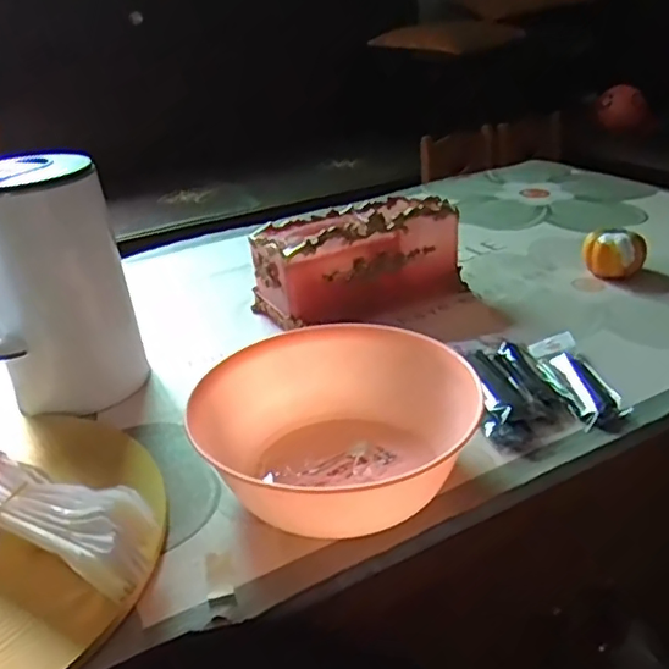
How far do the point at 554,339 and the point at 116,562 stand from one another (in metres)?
0.53

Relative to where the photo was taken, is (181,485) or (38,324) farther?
(38,324)

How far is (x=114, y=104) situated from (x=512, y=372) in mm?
1736

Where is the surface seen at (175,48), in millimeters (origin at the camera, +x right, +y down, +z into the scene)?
(-468, -841, 1994)

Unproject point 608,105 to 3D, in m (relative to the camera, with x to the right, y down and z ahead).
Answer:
(0.832, -0.695, 2.060)

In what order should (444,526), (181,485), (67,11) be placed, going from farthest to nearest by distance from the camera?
(67,11), (181,485), (444,526)

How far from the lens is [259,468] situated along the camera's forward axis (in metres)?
0.61

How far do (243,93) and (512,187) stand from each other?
1063 millimetres

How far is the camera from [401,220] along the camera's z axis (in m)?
0.86

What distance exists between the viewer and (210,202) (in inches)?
72.83

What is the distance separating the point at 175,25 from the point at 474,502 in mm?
1828

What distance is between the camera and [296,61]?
79.84 inches

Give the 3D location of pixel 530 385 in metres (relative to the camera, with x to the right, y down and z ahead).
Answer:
(0.199, 0.051, 0.689)

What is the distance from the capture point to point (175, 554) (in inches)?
21.28

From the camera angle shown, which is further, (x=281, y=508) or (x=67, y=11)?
(x=67, y=11)

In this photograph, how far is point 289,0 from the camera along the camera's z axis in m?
1.93

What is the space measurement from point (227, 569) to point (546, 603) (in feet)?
1.40

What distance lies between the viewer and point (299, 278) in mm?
824

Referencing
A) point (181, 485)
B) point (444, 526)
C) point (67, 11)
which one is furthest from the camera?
point (67, 11)

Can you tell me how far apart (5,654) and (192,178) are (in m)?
1.87

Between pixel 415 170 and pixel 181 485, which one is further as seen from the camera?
pixel 415 170

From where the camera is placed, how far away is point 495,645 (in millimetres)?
740

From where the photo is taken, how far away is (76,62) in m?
1.95
